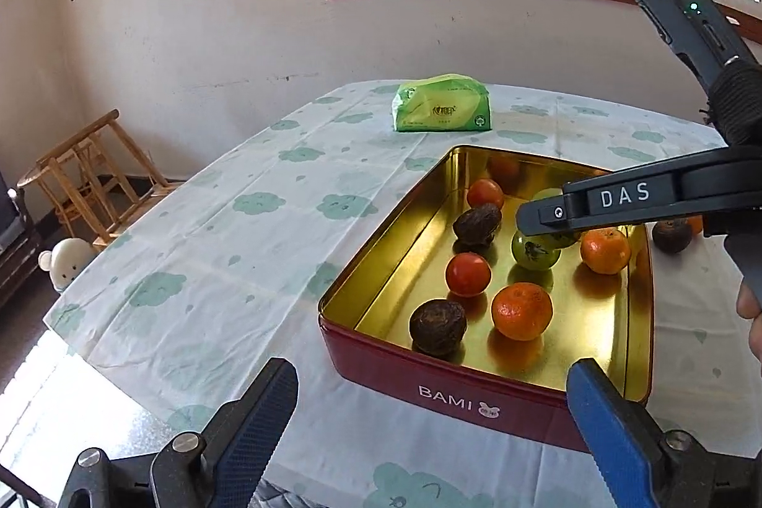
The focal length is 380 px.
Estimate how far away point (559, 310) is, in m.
0.255
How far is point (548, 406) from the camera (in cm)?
15.6
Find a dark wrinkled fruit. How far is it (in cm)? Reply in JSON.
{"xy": [436, 325], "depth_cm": 21.9}
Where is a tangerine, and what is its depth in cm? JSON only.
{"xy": [522, 308], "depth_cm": 21.7}
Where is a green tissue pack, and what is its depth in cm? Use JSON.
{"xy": [450, 101], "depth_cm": 49.2}
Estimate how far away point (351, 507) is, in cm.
15.9
